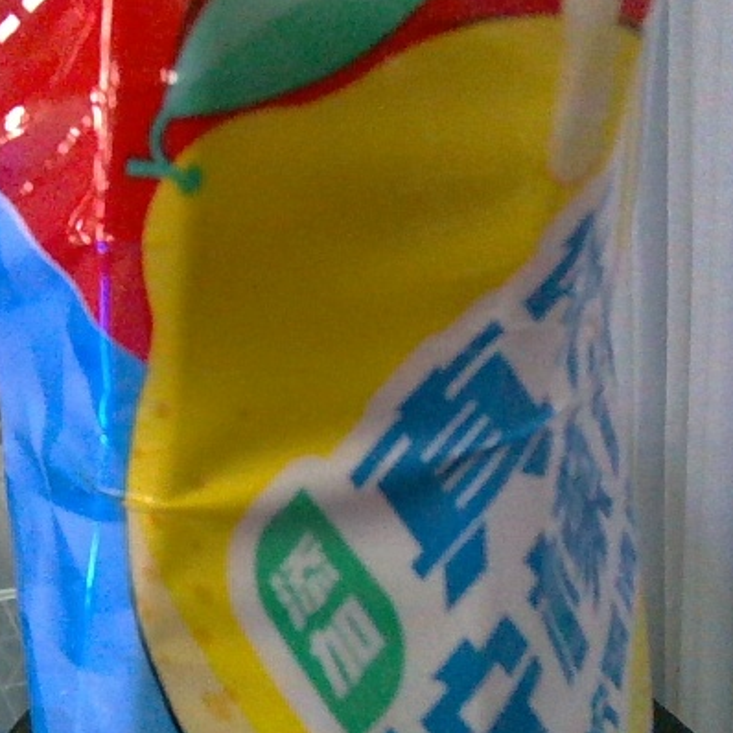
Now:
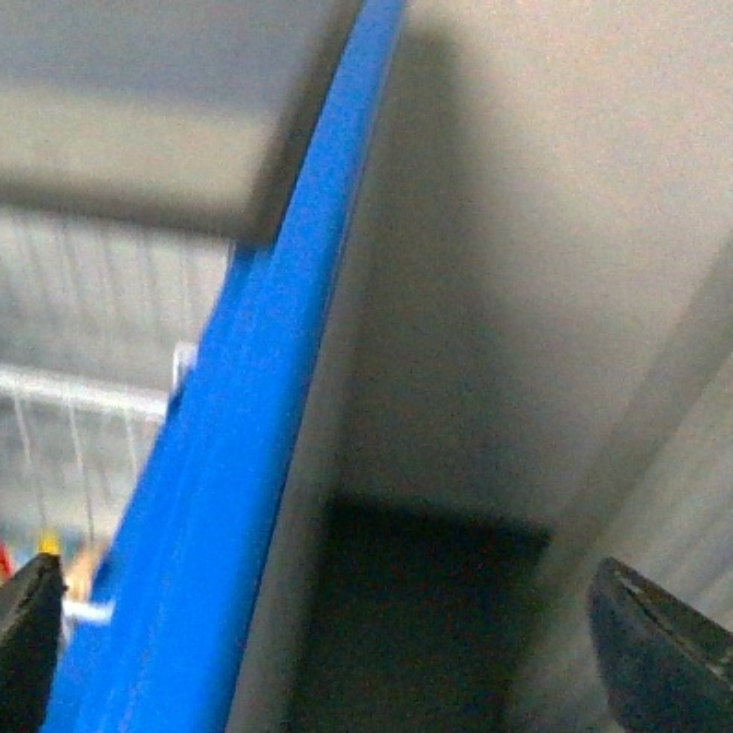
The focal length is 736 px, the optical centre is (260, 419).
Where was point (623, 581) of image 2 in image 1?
on the gripper
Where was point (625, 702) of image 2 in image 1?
on the gripper
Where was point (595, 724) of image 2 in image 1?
on the gripper
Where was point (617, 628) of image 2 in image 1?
on the gripper
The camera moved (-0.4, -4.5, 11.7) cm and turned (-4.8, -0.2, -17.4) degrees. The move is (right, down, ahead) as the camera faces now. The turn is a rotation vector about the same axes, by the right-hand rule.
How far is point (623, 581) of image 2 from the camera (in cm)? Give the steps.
Match in image 1: it moves with the camera, so can't triangulate
Depth ≈ 8.9 cm
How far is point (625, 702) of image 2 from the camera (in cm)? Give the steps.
Match in image 1: it moves with the camera, so can't triangulate
Depth ≈ 8.0 cm
